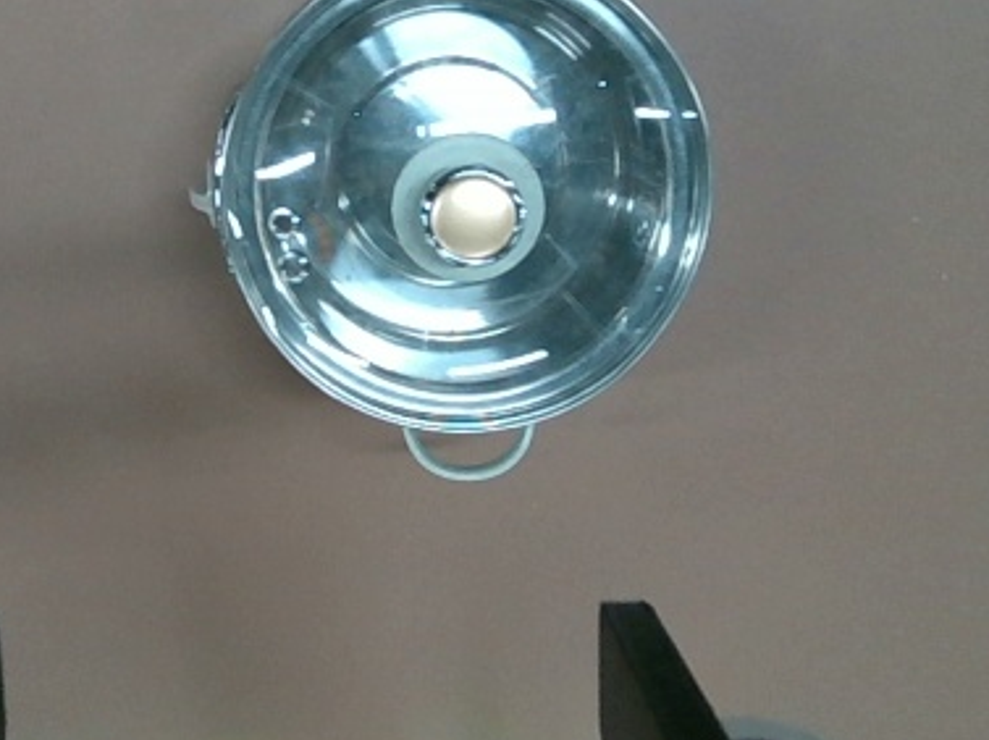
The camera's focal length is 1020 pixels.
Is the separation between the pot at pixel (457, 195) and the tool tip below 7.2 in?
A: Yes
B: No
B
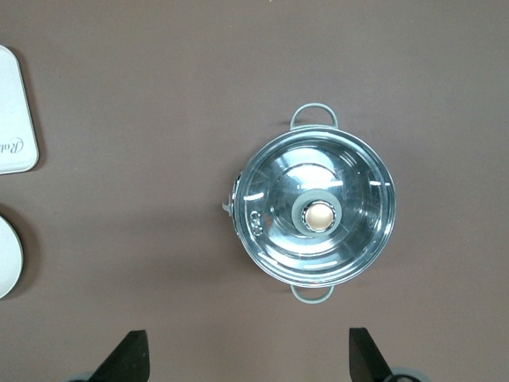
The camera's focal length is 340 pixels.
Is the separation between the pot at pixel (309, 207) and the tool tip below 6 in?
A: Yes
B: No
B
